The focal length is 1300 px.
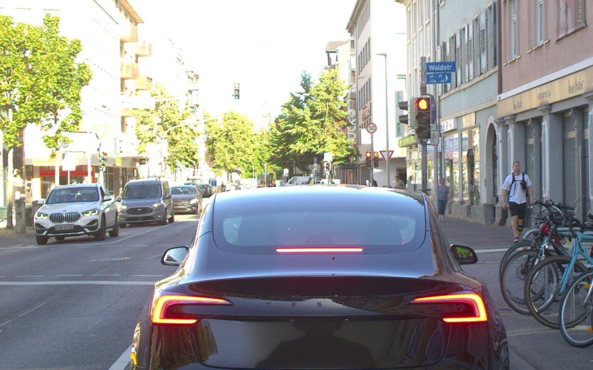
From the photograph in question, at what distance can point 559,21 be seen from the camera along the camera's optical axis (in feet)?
107

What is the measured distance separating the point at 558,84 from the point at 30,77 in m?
19.3

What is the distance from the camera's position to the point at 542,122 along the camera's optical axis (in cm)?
3497

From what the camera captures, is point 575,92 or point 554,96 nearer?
point 575,92

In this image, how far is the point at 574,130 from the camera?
106 feet

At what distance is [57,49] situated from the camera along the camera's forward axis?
4487cm

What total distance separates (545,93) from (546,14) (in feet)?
6.87

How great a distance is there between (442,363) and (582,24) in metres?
25.1

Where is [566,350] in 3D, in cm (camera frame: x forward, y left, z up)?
(1113, -232, -142)

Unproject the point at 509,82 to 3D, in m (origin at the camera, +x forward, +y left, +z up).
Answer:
(40.09, -6.56, 3.15)

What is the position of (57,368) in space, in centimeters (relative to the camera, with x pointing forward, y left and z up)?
(1045, 191, -146)

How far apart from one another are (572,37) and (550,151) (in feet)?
16.3

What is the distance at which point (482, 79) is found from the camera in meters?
45.7

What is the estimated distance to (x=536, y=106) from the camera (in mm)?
35179

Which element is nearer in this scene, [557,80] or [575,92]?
[575,92]

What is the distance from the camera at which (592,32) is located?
2891 centimetres

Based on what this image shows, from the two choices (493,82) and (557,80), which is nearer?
(557,80)

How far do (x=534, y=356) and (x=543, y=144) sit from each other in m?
26.8

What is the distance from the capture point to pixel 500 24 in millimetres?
41979

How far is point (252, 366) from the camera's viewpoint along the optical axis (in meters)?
5.73

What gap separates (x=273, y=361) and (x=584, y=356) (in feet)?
18.7

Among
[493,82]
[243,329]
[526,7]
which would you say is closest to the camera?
[243,329]

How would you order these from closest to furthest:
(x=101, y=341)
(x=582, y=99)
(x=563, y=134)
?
(x=101, y=341) < (x=582, y=99) < (x=563, y=134)
